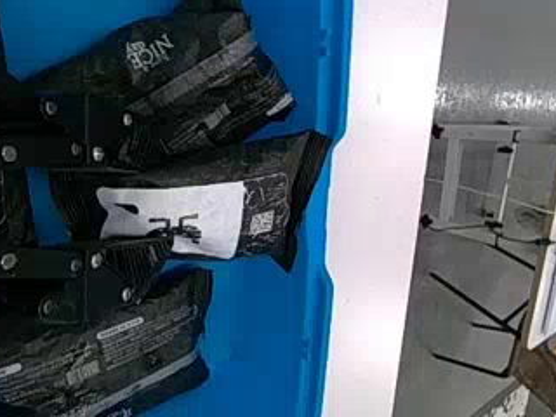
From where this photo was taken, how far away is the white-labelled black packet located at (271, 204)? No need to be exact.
I'd estimate 19 centimeters.
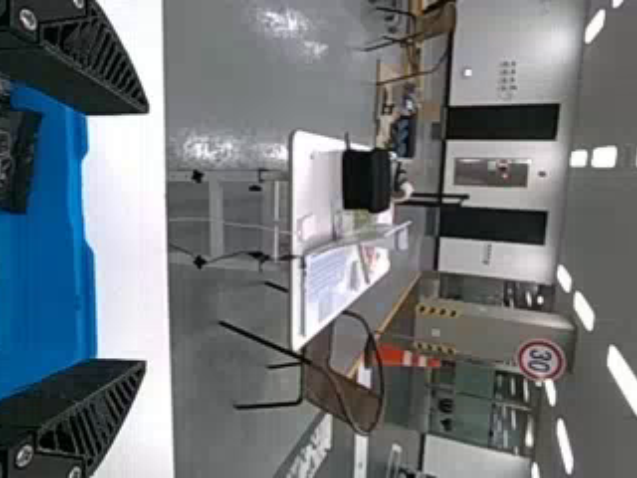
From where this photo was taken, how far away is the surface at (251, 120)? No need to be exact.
I'd estimate 222 centimeters.
